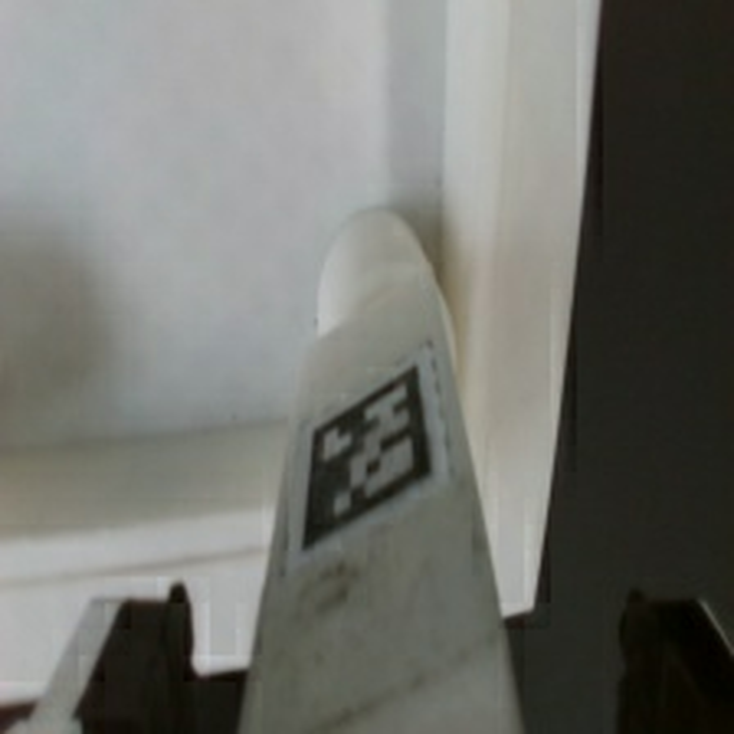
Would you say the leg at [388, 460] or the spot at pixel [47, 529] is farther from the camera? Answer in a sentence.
Checking the leg at [388, 460] against the spot at pixel [47, 529], the farther from the camera turns out to be the spot at pixel [47, 529].
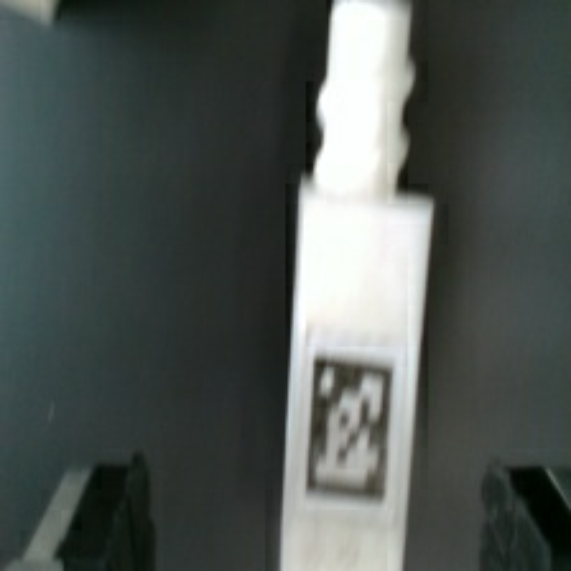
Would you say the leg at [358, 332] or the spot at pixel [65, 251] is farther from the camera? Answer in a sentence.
Checking the leg at [358, 332] against the spot at pixel [65, 251], the farther from the camera turns out to be the spot at pixel [65, 251].
